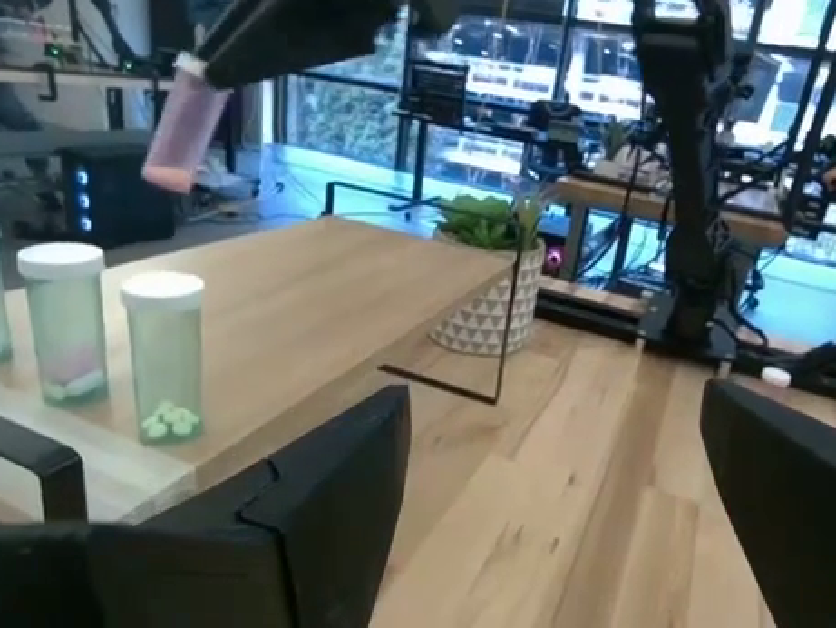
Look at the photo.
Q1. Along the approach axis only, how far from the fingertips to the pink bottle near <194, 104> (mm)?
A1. 193 millimeters

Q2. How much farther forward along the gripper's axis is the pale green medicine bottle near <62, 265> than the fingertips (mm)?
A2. 112 millimeters

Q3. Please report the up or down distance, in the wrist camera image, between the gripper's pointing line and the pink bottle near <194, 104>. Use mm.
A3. 51 millimeters up

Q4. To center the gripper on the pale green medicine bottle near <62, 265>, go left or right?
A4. left

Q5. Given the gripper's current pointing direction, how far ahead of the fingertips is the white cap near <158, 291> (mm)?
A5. 99 millimeters

